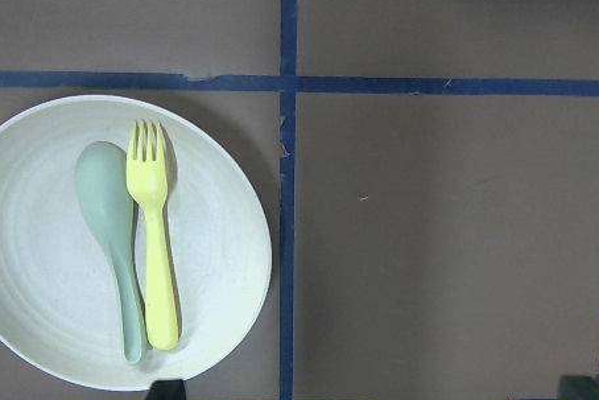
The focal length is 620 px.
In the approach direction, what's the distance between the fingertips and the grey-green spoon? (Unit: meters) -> 0.236 metres
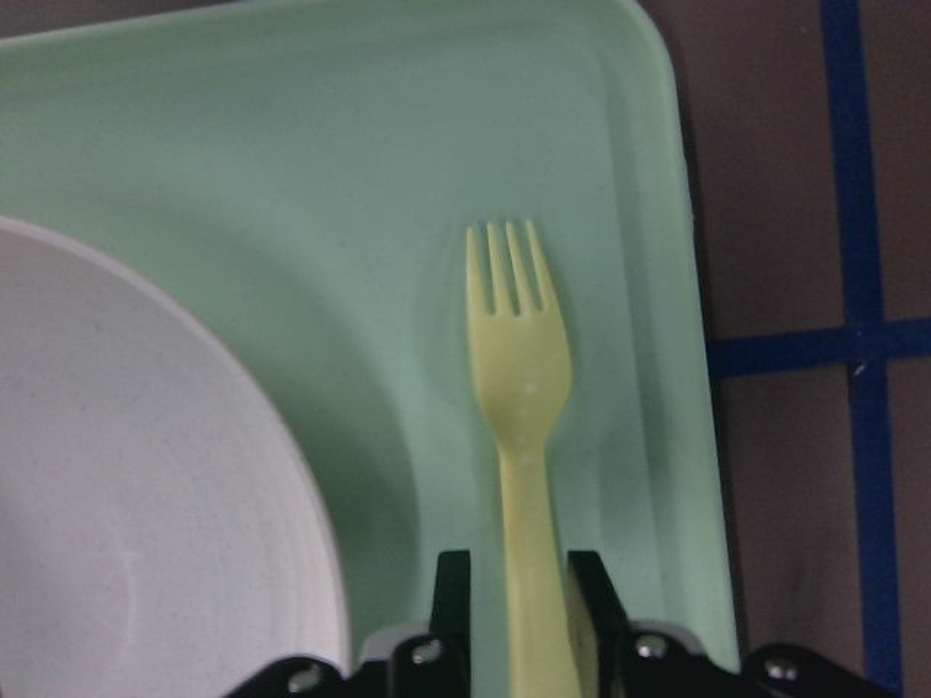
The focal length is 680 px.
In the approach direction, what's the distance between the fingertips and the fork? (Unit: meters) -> 0.018 metres
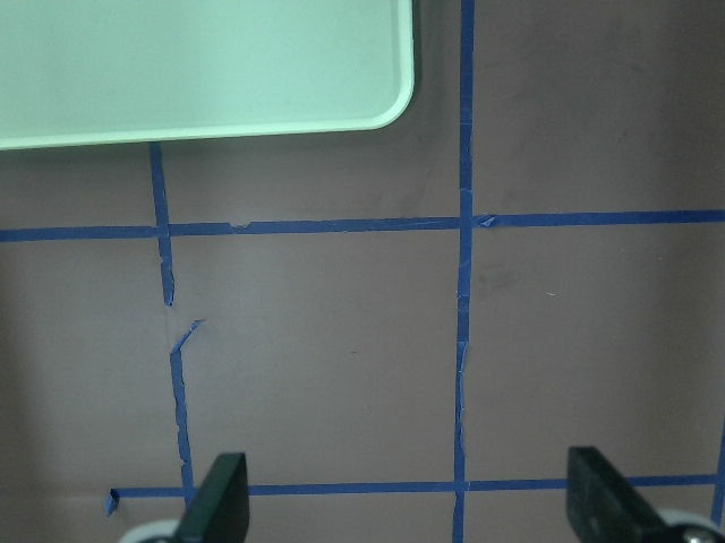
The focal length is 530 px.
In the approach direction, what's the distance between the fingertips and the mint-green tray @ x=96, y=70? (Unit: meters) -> 0.255 metres
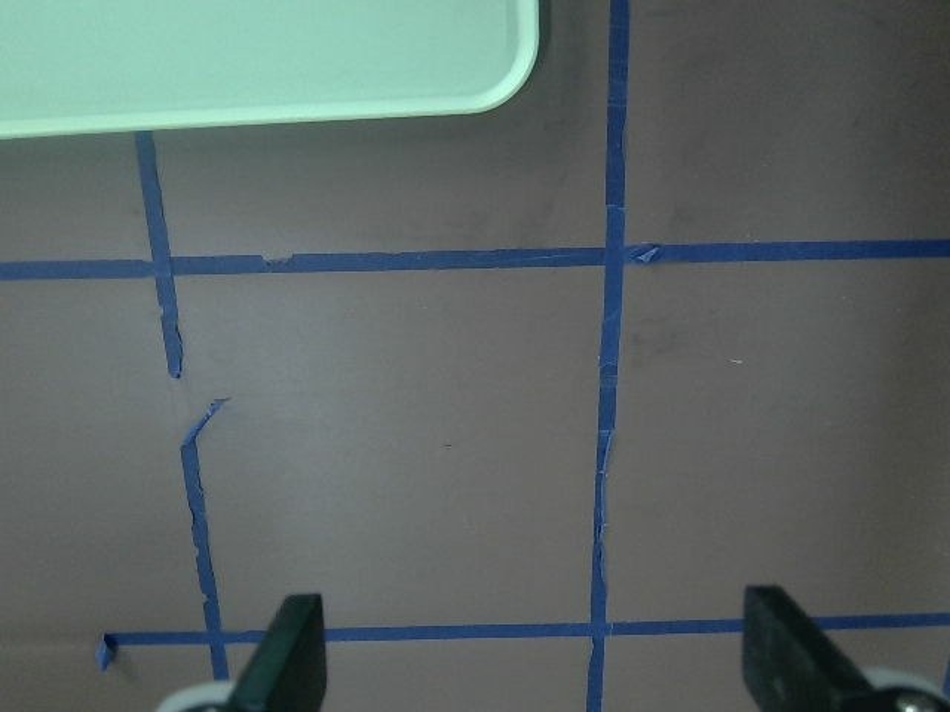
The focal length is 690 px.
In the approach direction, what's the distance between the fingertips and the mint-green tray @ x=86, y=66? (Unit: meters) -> 0.199 metres
